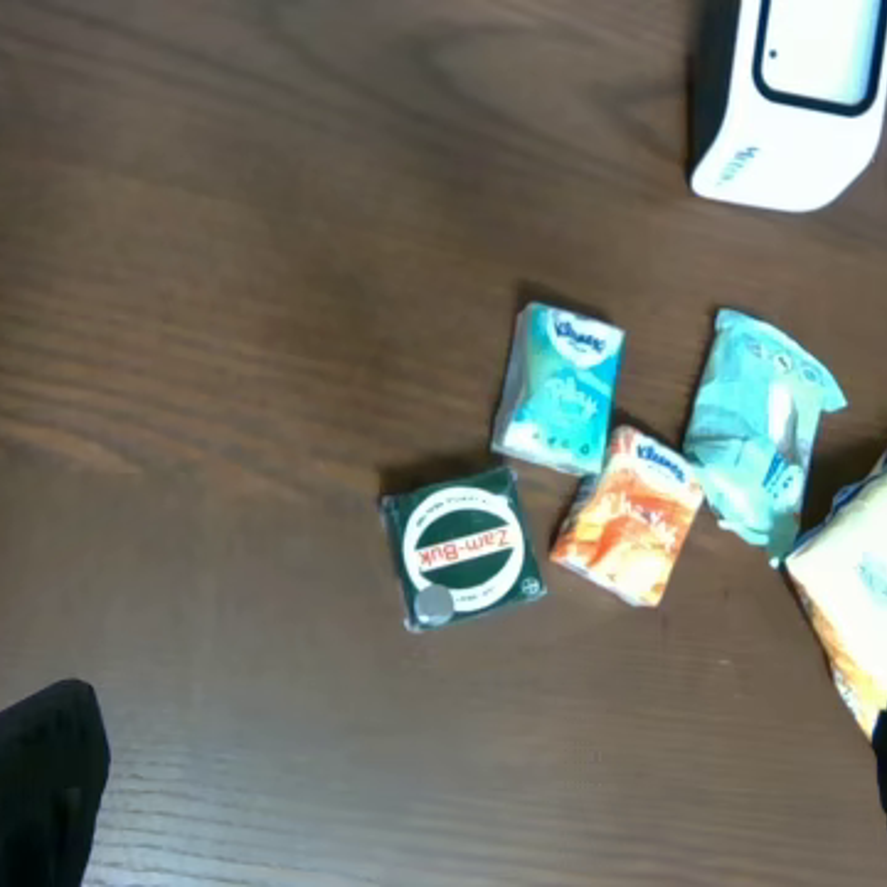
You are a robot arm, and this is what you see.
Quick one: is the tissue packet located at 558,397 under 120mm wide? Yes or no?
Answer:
yes
